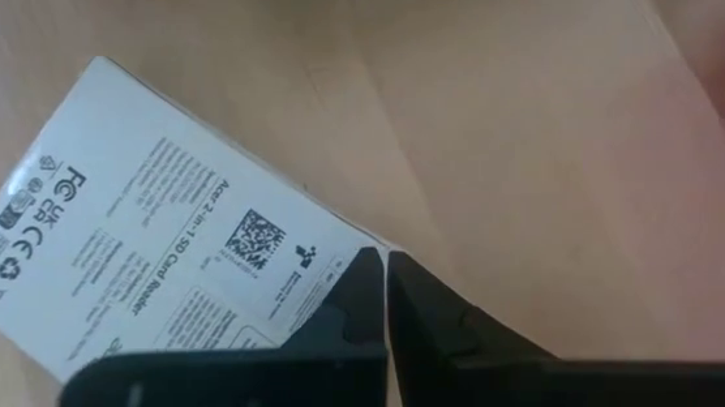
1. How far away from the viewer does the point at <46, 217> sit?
Somewhere near 12.5 cm.
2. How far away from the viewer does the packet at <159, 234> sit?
Somewhere near 12.2 cm.
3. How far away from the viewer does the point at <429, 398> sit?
Somewhere near 7.0 cm.
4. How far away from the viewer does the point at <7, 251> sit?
Somewhere near 12.4 cm.
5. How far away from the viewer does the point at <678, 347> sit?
Somewhere near 12.3 cm.
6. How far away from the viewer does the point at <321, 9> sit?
Somewhere near 14.5 cm.
